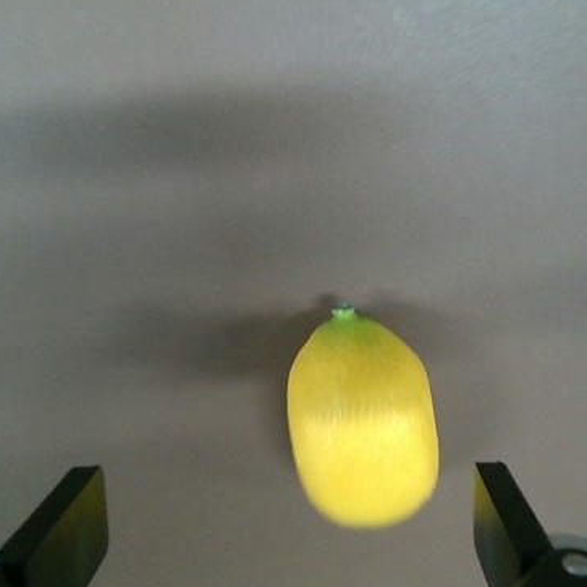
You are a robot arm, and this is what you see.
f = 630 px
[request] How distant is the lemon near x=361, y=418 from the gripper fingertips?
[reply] 0.070 meters.
